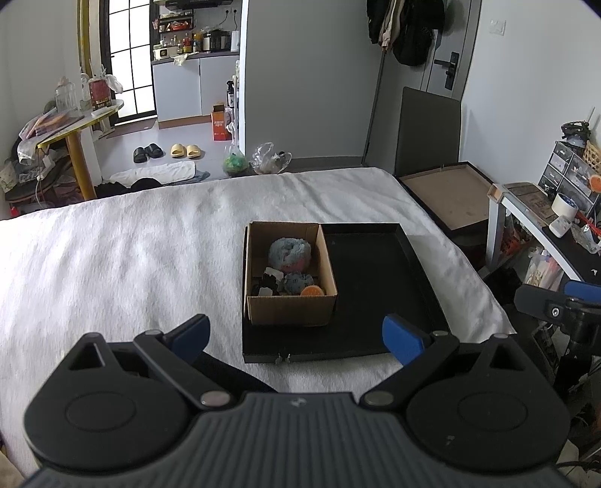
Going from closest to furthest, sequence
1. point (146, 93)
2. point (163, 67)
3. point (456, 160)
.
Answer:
point (456, 160) → point (163, 67) → point (146, 93)

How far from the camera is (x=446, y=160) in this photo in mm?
1016

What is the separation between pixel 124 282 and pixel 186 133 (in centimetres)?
211.0

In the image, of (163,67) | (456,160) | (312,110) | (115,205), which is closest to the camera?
(115,205)

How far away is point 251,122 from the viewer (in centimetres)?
152.1

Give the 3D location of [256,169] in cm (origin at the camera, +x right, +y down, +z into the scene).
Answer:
(-24.2, -47.3, 159.9)

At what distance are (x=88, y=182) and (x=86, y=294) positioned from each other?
2.683ft

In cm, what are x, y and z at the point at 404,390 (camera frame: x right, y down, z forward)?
(2.7, 3.6, 6.1)

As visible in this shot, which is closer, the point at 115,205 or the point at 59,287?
the point at 59,287

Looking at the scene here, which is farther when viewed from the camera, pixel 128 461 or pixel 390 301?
pixel 390 301

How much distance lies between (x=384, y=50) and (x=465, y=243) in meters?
1.33

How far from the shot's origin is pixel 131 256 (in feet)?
1.88

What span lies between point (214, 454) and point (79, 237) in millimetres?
818

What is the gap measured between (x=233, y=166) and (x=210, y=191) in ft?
2.77

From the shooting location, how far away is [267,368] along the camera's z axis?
0.41 metres

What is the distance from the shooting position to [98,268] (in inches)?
21.01

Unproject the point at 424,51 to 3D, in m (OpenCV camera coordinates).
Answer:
(0.631, -0.984, 1.018)

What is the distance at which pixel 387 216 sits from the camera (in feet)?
2.41

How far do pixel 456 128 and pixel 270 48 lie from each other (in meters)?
1.05

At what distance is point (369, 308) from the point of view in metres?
0.51

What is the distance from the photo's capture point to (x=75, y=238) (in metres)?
0.60

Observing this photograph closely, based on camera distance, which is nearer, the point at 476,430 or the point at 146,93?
the point at 476,430

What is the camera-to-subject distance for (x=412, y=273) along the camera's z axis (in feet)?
1.90
